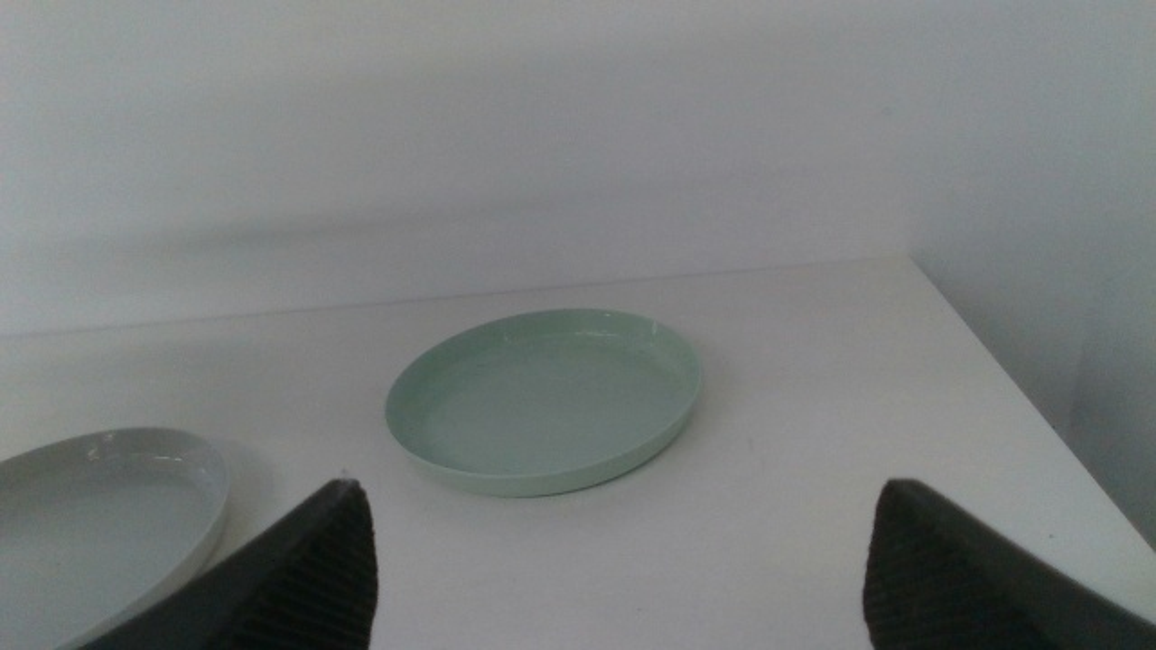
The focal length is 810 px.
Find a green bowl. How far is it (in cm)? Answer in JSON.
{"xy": [544, 401], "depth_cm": 48.4}
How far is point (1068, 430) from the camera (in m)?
0.678
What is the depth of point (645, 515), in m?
0.387
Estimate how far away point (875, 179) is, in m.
0.595
